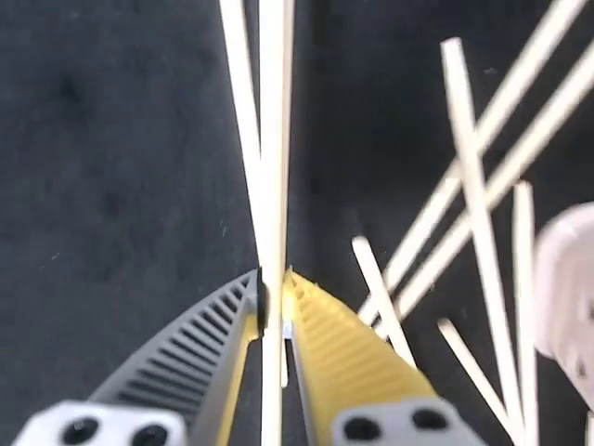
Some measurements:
The difference in camera distance, the point at (53, 320) minus the point at (335, 149), is 3.7cm.
The difference in camera distance, the point at (221, 280) minus the point at (538, 102), is 3.4cm.
The difference in camera distance, the point at (490, 295) minus the point at (471, 126), is 3.2cm.
The estimated distance from the point at (490, 295) to the point at (471, 126) is 7.2cm.
The point at (181, 178) lies at roughly 14.6cm from the camera.
